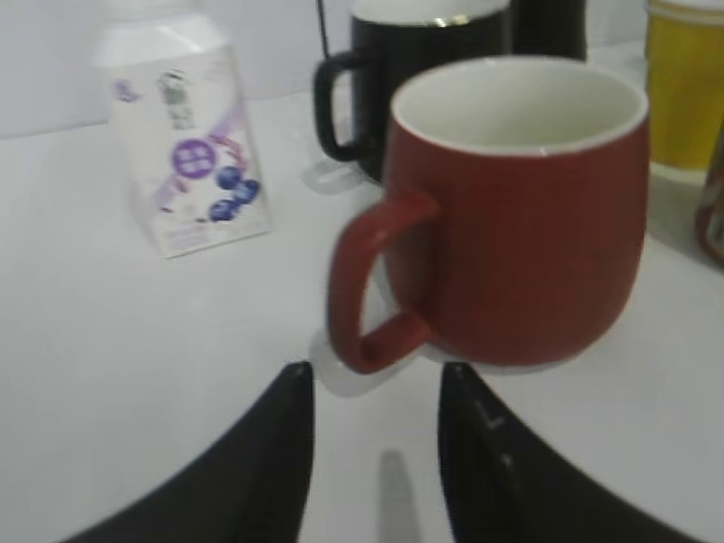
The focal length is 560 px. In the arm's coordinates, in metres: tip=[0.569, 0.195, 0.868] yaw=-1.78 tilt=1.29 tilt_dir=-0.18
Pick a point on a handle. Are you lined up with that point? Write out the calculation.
Handle: at (405, 209)
Spot straight below the gripper: (388, 533)
Gap right in the image ≈ 0.010 m
Gap up in the image ≈ 0.063 m
Image right, in the arm's axes = (cos(yaw), sin(yaw)) = (cos(-1.78), sin(-1.78)) = (-0.208, -0.978)
Image up, in the arm's axes = (-sin(yaw), cos(yaw)) = (0.978, -0.208)
Move = gap right × image right + gap up × image up = 0.010 × (-0.208, -0.978) + 0.063 × (0.978, -0.208) = (0.060, -0.023) m
Goal = tip + move = (0.569, 0.195) + (0.060, -0.023) = (0.629, 0.172) m
Length of the move = √(0.060² + (-0.023)²) = 0.064 m
Lined up (within 0.02 m)? 0.064 ≥ 0.02, so no
